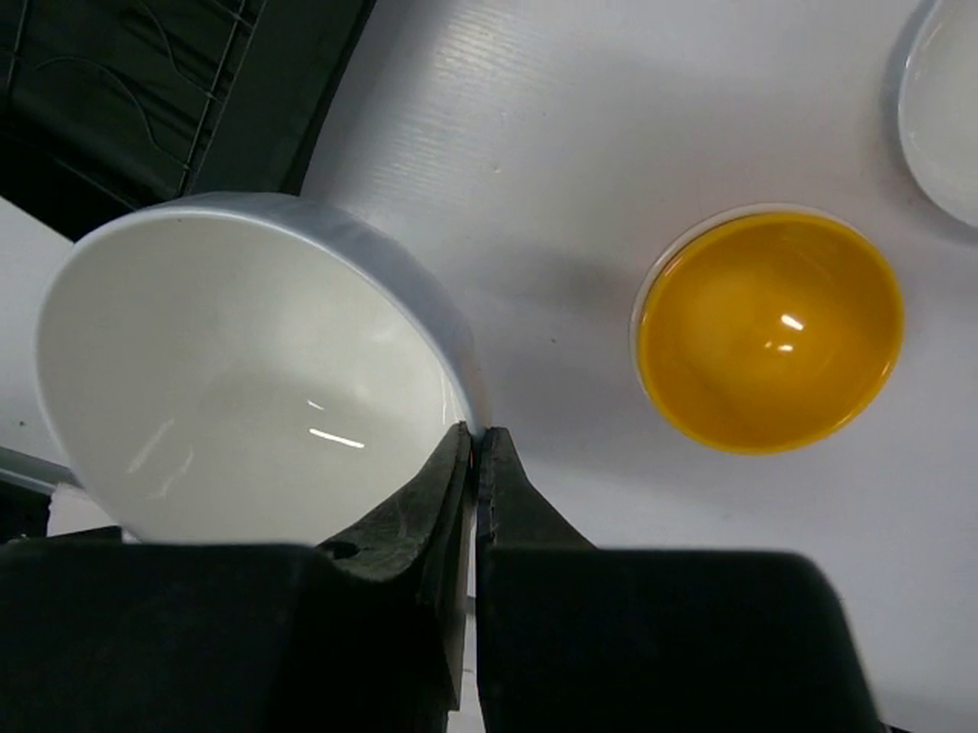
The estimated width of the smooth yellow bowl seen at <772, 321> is 0.112 metres.
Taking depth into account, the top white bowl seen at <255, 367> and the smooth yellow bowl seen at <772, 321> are 0.238 metres apart.
